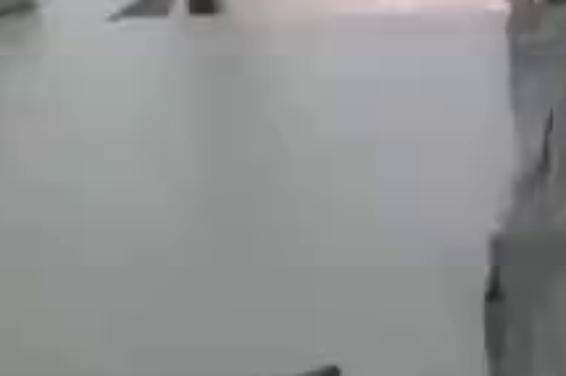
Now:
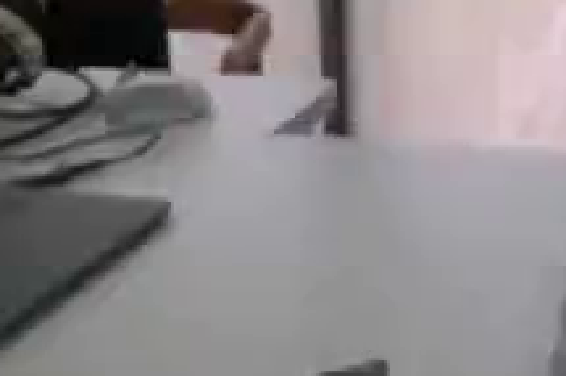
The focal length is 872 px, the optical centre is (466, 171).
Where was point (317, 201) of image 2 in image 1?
[167, 85]
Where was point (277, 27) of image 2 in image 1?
out of view
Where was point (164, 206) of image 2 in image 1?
out of view
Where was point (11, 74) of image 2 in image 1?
out of view
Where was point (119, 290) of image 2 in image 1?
out of view
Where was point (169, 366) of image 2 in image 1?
out of view
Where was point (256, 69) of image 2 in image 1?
out of view
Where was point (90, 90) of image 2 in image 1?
out of view
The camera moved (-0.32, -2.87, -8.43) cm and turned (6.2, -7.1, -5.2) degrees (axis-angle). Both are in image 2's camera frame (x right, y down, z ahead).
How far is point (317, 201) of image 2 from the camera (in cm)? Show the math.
Match in image 1: (167, 85)
Lens distortion: small
Corrected for the turn = (167, 85) rotated by (-6.2, 7.1, 5.2) degrees = (289, 160)
Shift in y = 160 − 201 = -41 px
Pixels from centre = 160 − 171 = -11 px
Depth = (focal length × move down − pixels from centre × move ahead) ÷ shift = (872 × (-2.87) − (-11) × (-8.43)) ÷ (-41) = (-2502.64 − 92.73) ÷ (-41) = -2595.37 ÷ (-41) = 63.3 cm
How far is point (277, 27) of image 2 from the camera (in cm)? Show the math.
Match in image 1: out of view, so can't triangulate
Depth by eye ≈ 200.7 cm
